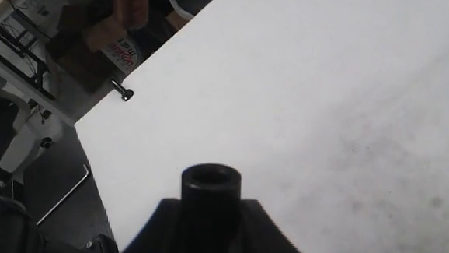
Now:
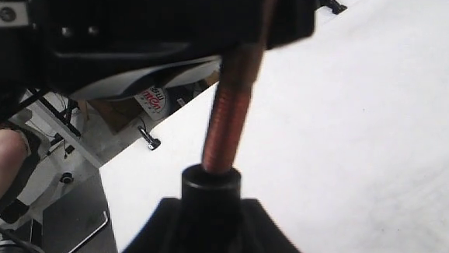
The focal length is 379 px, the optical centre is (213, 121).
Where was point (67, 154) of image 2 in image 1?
[44, 119]
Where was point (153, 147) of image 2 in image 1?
[126, 98]
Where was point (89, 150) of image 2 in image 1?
[66, 113]
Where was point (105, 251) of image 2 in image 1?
[88, 203]
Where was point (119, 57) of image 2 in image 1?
moved
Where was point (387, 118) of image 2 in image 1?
[355, 44]
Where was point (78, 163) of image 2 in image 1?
[58, 128]
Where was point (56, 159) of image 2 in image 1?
[33, 126]
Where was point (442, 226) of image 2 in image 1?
[409, 140]
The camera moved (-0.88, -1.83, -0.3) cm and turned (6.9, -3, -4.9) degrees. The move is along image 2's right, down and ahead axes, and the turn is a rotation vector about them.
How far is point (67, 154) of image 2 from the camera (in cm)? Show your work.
Same point in image 1: (44, 119)
Lens distortion: small
With the camera's turn undone = (44, 119) rotated by (-6.9, 3, 4.9) degrees = (65, 151)
Disparity in y = 151 - 154 = -3 px, too small to triangulate
Depth: about 234.1 cm
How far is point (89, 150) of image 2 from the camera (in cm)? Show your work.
Same point in image 1: (66, 113)
Lens distortion: small
With the camera's turn undone = (66, 113) rotated by (-6.9, 3, 4.9) degrees = (87, 147)
Disparity in y = 147 - 150 = -3 px, too small to triangulate
Depth: about 196.1 cm
